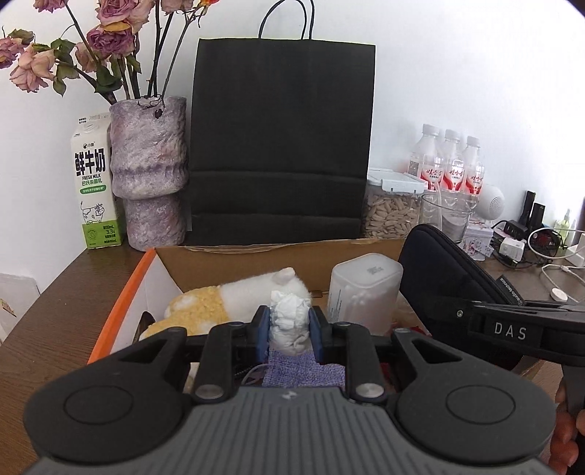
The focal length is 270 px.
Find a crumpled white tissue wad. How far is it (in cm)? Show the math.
Pixel: (289, 321)
Edges: (290, 292), (290, 356)
Size in pixels = 356 - 292 = 64 px
Physical size: about 3.6 cm
Distance from the camera = focal length * physical size / size in pixels = 270 * 3.6 / 64 = 15.2 cm
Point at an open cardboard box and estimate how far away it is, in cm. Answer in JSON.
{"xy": [256, 258], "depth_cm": 29.4}
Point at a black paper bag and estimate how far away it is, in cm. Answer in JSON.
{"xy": [282, 146], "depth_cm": 35.9}
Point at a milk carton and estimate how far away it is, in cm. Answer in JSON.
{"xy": [93, 183], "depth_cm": 35.8}
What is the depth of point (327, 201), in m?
0.39
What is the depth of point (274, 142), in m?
0.36
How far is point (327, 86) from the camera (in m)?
0.33
